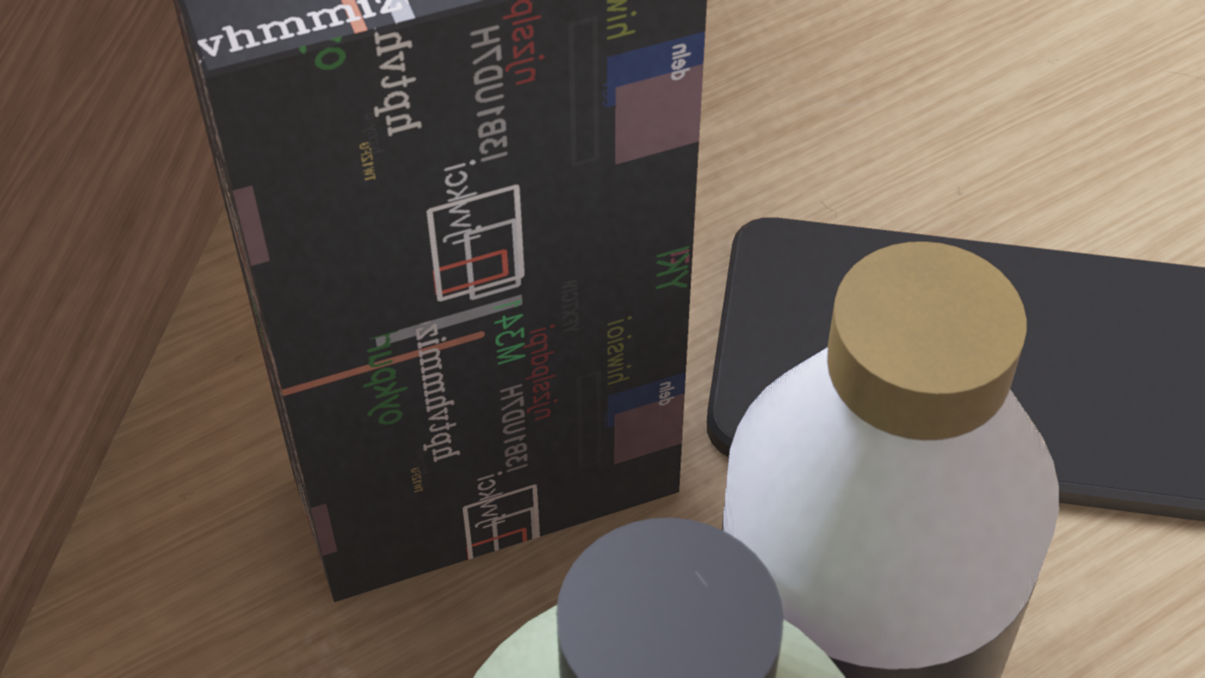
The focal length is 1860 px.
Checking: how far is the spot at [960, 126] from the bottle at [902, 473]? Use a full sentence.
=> Taking depth into account, the spot at [960, 126] and the bottle at [902, 473] are 25.1 cm apart.
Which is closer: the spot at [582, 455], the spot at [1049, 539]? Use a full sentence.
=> Comparing the spot at [582, 455] with the spot at [1049, 539], the nearer to the camera is the spot at [1049, 539].
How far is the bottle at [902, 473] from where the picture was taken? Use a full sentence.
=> The z-distance from the camera to the bottle at [902, 473] is 30.0 cm.
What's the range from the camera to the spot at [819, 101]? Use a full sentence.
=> From the lens, the spot at [819, 101] is about 53.6 cm away.
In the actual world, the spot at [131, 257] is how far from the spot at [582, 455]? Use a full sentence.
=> Going straight from the spot at [131, 257] to the spot at [582, 455] covers 13.8 cm.
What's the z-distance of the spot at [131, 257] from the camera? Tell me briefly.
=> The spot at [131, 257] sits 48.2 cm from the camera.
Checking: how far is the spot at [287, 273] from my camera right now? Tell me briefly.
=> The spot at [287, 273] sits 34.2 cm from the camera.
